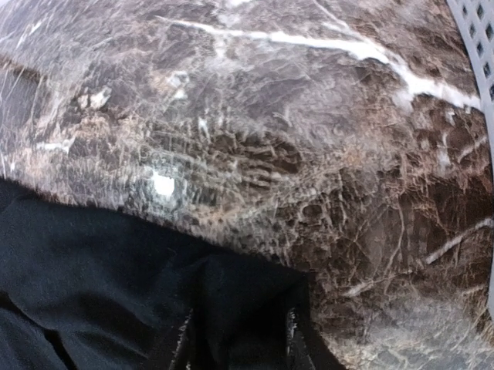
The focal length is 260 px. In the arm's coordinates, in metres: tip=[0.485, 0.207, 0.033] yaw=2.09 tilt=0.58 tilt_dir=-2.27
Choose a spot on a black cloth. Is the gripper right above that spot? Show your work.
Black cloth: at (100, 284)
Where the gripper would land: (241, 319)
Gap right in the picture: about -0.072 m
Gap up in the picture: about 0.005 m
Picture right, in the arm's axes = (cos(yaw), sin(yaw)) = (cos(2.09), sin(2.09)) = (-0.496, 0.868)
Picture up, in the arm's axes = (-sin(yaw), cos(yaw)) = (-0.868, -0.496)
Move = gap right * picture right + gap up * picture up = -0.072 * (-0.496, 0.868) + 0.005 * (-0.868, -0.496) = (0.031, -0.065) m
New position = tip + move = (0.485, 0.207) + (0.031, -0.065) = (0.516, 0.142) m
Length of the move = sqrt(0.031^2 + (-0.065)^2) = 0.072 m
Lined up (within 0.02 m)? 0.072 >= 0.02, so no
